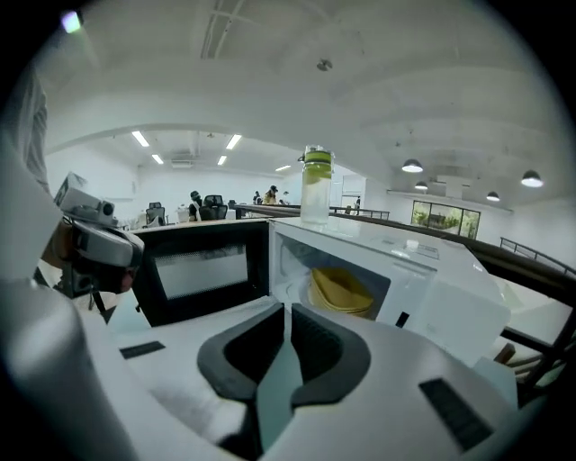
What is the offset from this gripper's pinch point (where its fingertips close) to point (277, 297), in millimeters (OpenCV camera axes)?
(-22, 140, 284)

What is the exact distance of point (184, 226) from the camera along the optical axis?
0.239m

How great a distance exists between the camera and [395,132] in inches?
97.07

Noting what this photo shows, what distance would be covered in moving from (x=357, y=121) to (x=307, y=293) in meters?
4.104

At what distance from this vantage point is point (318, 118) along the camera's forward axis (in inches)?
85.97

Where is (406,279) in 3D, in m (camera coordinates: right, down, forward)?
(0.125, 0.047, 0.111)

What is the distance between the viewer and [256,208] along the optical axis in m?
1.337

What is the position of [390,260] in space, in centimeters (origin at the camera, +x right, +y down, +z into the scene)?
(11.5, 3.0, 12.9)

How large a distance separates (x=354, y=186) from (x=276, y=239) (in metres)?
5.269

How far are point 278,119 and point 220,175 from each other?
3985mm

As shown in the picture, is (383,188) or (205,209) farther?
(383,188)

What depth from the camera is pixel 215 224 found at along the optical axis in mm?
276

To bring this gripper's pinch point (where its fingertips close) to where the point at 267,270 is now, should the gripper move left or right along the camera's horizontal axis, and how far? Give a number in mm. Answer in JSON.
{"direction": "left", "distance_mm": 49}

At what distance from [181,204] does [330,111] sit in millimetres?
5700

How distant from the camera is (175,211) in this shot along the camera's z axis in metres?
4.345

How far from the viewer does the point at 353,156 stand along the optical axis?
301.9 centimetres

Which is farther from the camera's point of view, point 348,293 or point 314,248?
point 314,248

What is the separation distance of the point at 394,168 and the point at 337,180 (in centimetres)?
222.7

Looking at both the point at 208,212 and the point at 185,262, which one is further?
the point at 208,212

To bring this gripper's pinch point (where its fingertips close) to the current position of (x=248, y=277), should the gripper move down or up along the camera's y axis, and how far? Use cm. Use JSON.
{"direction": "down", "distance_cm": 7.2}

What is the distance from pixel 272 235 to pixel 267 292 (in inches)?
7.34

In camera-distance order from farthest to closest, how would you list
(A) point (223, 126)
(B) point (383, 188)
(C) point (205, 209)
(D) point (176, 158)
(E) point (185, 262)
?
(B) point (383, 188), (D) point (176, 158), (C) point (205, 209), (A) point (223, 126), (E) point (185, 262)

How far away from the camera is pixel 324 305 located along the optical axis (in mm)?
257

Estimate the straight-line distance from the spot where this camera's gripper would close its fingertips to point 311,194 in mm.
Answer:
232

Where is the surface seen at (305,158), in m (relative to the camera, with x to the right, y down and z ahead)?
(0.042, -0.172, 0.282)

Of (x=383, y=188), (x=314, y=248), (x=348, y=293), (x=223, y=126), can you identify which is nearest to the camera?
(x=348, y=293)

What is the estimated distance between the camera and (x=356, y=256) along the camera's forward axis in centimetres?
16.6
